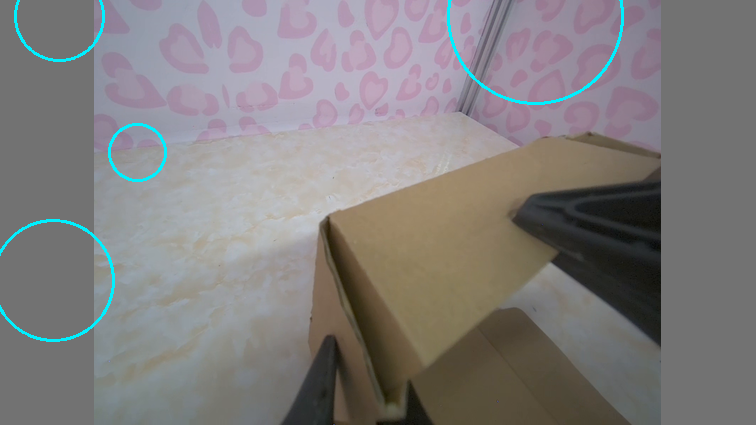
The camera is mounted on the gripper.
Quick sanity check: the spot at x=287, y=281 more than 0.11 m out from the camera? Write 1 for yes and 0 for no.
1
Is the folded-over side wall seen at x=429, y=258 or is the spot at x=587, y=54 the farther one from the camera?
spot at x=587, y=54
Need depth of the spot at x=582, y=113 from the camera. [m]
0.52
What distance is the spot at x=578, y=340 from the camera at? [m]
0.25
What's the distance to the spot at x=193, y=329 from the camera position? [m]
0.19
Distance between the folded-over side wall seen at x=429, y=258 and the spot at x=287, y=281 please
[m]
0.21
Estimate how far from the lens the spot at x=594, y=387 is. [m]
0.23
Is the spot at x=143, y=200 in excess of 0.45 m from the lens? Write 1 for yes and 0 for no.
0
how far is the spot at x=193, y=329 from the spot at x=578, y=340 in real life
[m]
0.36
